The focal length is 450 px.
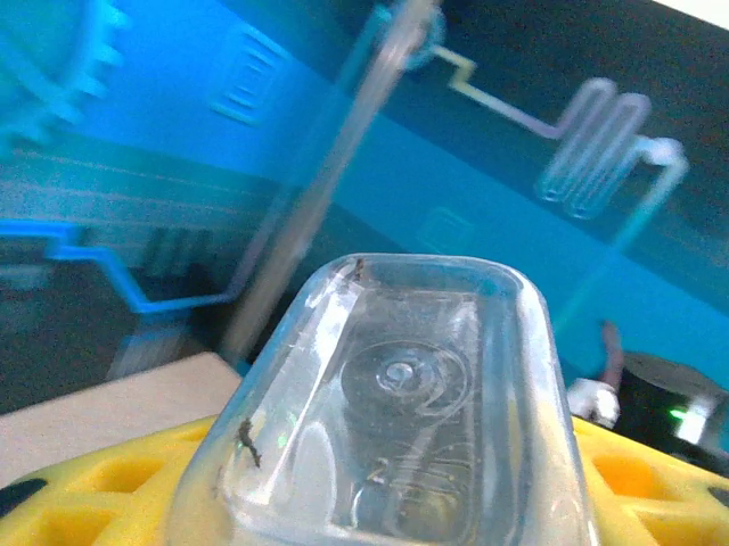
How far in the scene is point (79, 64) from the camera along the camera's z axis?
41.9 cm

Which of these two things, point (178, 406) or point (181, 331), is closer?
point (178, 406)

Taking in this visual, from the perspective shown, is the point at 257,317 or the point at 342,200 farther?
the point at 257,317

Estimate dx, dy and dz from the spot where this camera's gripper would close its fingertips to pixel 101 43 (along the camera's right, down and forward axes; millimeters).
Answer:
(-256, -256, 332)

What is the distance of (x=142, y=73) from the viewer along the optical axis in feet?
1.554

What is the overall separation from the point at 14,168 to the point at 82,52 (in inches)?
5.13

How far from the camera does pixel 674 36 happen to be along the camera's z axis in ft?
2.110

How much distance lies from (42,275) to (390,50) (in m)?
0.642

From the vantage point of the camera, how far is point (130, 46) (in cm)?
44.8

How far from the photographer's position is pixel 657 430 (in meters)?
0.276

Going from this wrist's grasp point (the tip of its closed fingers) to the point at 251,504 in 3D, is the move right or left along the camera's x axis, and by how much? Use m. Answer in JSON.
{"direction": "left", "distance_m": 0.016}

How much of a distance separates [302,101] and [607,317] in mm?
601

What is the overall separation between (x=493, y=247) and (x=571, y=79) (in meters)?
0.294

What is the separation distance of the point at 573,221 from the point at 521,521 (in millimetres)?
742

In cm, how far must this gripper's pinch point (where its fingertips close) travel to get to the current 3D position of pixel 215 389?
82.9

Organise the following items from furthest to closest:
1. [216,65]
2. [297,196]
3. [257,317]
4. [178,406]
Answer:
[257,317], [297,196], [178,406], [216,65]

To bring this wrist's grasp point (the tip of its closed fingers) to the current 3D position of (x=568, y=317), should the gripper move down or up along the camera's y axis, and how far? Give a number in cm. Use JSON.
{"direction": "down", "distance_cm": 4.1}

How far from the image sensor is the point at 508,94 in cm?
73.9

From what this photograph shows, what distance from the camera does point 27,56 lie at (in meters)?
0.383

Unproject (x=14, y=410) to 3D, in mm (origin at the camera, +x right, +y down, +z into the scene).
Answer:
(-474, 187, 594)

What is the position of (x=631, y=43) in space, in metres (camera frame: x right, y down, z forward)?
(0.405, -0.347, 0.664)

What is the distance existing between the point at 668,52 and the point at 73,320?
927 mm

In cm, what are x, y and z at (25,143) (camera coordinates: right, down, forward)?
(-32.6, -12.4, 42.2)

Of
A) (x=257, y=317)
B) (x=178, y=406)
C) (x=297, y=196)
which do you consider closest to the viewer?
(x=178, y=406)

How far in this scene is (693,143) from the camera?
0.647m

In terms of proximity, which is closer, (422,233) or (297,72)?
(297,72)

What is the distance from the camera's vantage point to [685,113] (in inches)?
25.47
